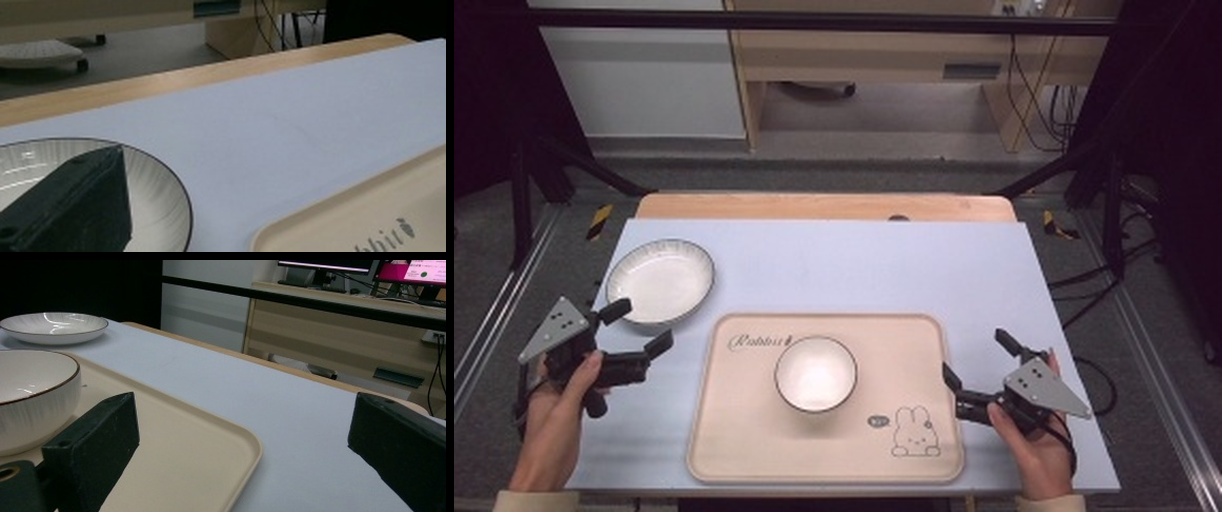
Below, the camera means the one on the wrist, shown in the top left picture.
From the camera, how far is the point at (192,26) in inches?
The depth is 95.7 in.

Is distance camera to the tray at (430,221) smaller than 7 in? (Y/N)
N

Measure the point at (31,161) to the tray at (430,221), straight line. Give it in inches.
It comes to 11.7 in.

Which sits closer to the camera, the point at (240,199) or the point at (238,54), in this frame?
The point at (240,199) is nearer.

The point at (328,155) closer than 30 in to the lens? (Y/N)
Y

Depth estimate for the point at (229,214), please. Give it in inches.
The camera is 11.5 in from the point at (229,214).

